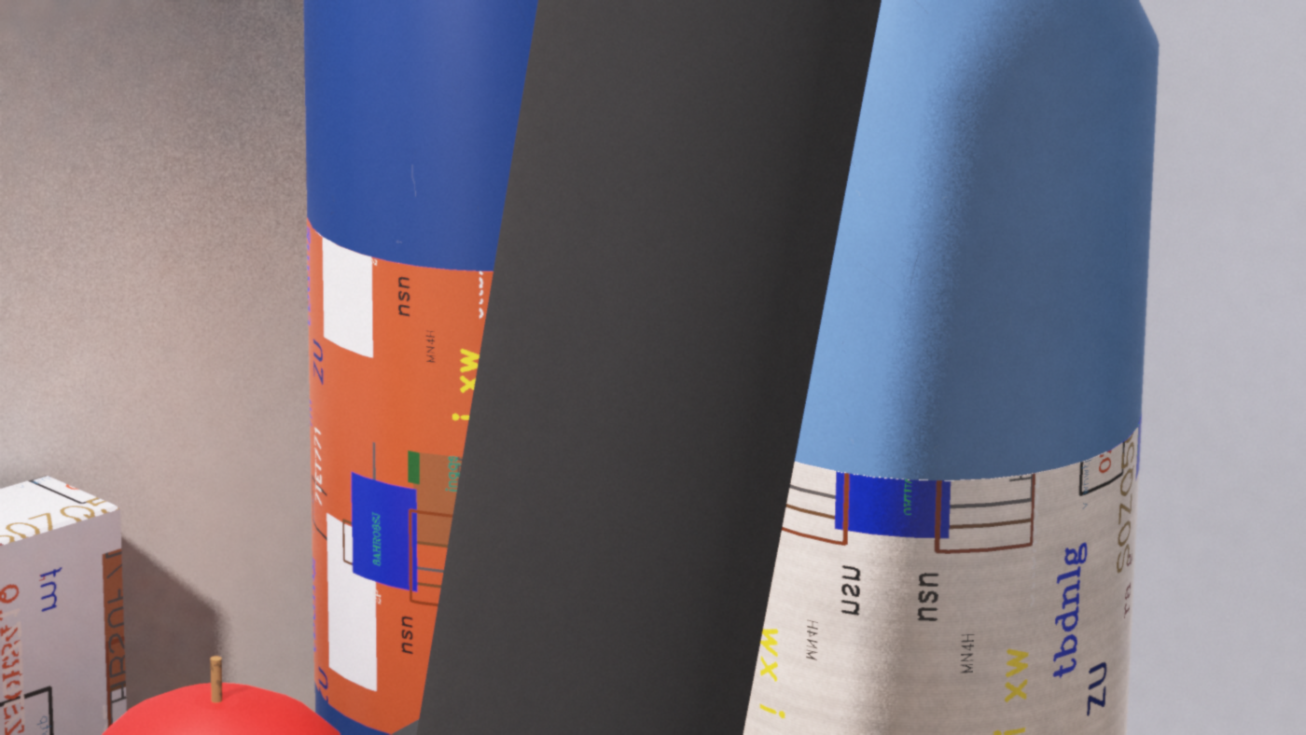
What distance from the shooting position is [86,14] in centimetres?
104.5

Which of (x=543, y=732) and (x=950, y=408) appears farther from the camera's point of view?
(x=950, y=408)

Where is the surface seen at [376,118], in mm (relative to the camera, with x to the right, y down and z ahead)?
(-61, -55, 1001)

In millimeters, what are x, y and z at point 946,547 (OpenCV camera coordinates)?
(57, 35, 889)

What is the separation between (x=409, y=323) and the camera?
39.84 inches

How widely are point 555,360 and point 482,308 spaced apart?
26.0 cm

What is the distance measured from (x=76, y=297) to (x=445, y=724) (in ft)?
1.040

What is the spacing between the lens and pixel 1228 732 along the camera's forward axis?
271.0cm

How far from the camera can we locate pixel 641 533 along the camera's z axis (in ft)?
2.465

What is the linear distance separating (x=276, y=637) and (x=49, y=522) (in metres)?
0.094

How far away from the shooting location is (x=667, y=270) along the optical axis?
2.420 feet

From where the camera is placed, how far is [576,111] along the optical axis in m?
0.738

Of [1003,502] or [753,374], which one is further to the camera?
[1003,502]

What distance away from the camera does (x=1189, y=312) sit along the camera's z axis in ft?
11.302

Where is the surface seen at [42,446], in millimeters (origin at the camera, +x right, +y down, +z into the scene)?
(-144, 19, 1072)

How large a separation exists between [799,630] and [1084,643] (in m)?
0.058

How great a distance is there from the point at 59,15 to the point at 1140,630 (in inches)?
74.23

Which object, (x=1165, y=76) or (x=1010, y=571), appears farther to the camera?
(x=1165, y=76)

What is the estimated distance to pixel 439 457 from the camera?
1.020m

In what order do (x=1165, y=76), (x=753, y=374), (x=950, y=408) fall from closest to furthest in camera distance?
(x=753, y=374)
(x=950, y=408)
(x=1165, y=76)

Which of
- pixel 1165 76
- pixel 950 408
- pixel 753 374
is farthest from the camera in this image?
pixel 1165 76

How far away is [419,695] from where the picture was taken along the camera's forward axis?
3.416 feet

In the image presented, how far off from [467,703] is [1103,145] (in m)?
0.187
